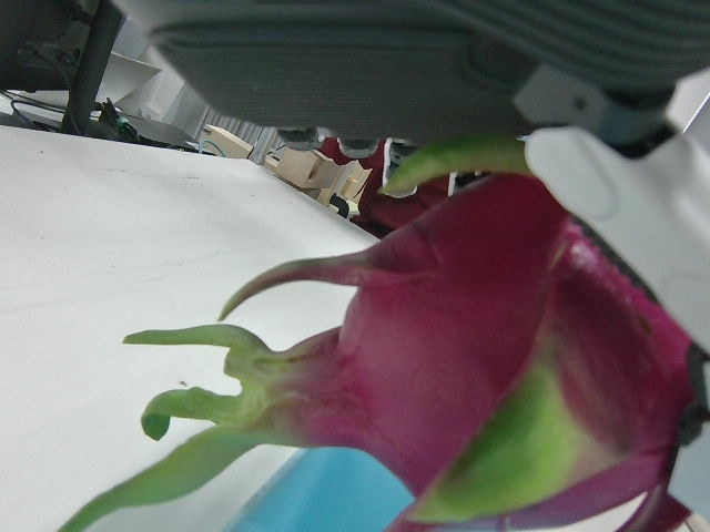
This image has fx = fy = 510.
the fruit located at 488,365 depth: 11.2 centimeters
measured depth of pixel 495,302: 11.4 centimeters
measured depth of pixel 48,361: 38.0 centimeters
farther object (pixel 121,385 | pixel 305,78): pixel 121,385
